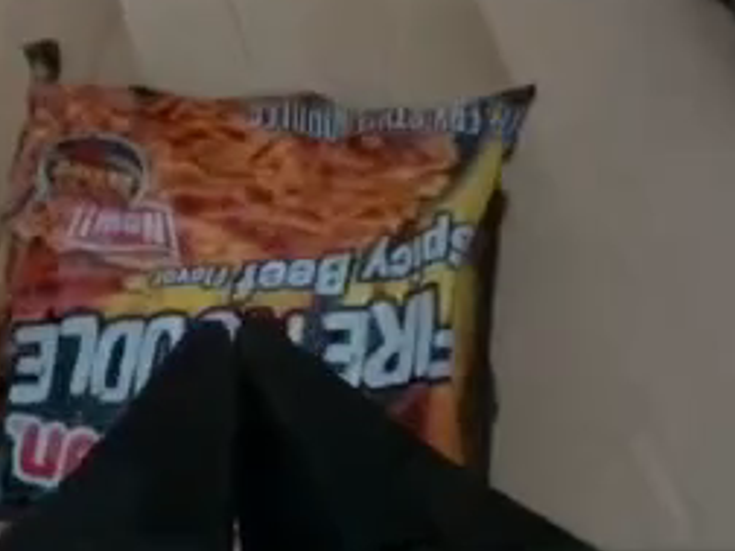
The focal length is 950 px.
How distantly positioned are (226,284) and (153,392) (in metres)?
0.12

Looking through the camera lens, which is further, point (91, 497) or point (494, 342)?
point (494, 342)

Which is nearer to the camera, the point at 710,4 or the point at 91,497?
the point at 91,497

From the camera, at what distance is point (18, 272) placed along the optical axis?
0.21 metres

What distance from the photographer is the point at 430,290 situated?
21.3 cm

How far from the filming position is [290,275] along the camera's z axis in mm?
207

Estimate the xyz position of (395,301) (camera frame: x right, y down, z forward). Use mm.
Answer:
(5, 5, 210)

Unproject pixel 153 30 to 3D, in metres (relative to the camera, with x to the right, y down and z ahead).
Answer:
(-0.059, -0.068, 0.255)

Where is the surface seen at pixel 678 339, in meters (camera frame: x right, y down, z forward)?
(0.070, 0.014, 0.243)

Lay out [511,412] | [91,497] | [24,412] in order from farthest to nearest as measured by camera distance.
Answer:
[511,412] > [24,412] > [91,497]

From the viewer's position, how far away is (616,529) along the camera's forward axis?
0.23 m

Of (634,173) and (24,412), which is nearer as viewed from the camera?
(24,412)

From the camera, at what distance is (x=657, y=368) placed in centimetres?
24.1

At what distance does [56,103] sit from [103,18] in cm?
4.8

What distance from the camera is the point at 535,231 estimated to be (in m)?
0.25

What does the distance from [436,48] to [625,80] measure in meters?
0.05

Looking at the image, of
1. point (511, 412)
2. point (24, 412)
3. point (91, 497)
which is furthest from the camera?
point (511, 412)

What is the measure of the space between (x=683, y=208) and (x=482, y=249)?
2.32 inches

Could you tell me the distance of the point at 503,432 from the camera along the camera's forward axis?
23.6 centimetres

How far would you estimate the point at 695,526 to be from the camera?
0.767ft

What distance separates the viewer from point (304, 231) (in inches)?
8.26

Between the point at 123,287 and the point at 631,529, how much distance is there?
0.13 m

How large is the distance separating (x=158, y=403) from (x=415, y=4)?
0.20 metres
